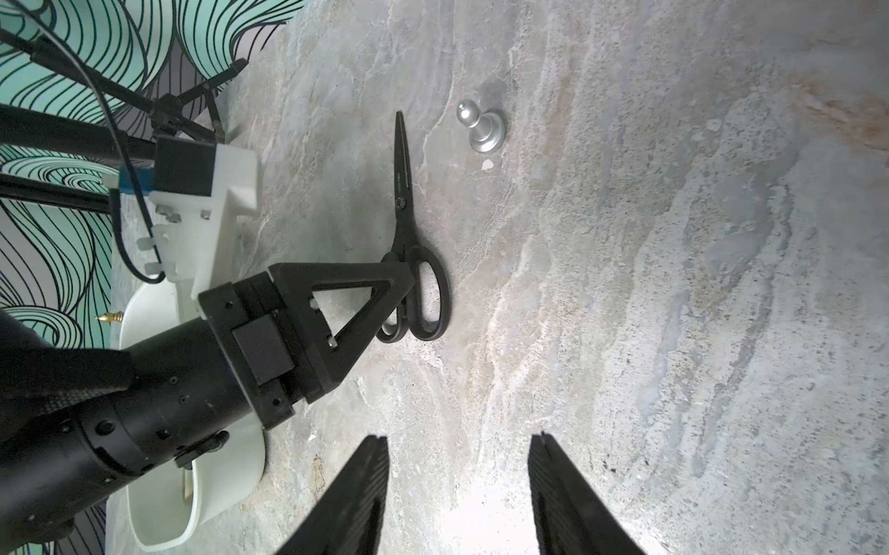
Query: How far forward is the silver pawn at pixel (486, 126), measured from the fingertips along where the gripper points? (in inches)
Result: 6.2 inches
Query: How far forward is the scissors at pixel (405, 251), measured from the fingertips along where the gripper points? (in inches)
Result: 6.1 inches
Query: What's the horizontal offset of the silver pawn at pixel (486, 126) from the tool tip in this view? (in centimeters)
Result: 2.0 centimeters to the right
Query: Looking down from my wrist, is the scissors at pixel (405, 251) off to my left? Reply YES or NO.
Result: YES
